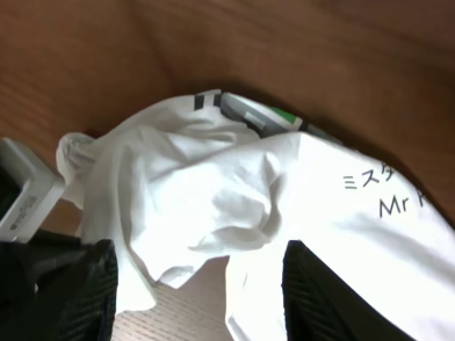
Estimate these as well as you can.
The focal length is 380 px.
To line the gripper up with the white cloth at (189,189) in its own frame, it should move 0.3 inches left and 3.0 inches down.
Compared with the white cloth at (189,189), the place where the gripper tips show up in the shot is lower.
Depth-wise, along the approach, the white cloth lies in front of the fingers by 6.0 inches.
